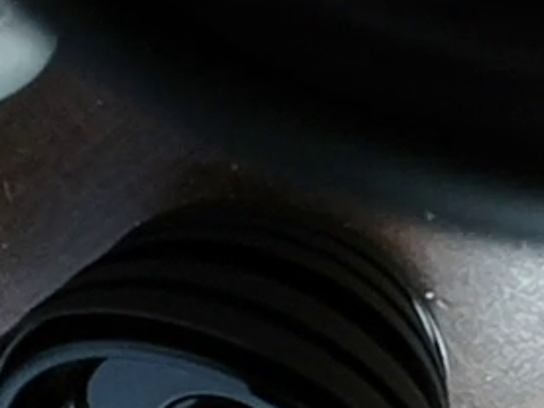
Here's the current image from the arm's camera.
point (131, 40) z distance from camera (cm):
14.6
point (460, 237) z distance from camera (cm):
14.7
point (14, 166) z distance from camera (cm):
16.9
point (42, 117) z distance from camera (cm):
16.0
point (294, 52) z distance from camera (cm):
13.9
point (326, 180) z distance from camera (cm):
14.9
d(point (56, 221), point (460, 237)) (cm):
10.4
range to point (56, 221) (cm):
17.2
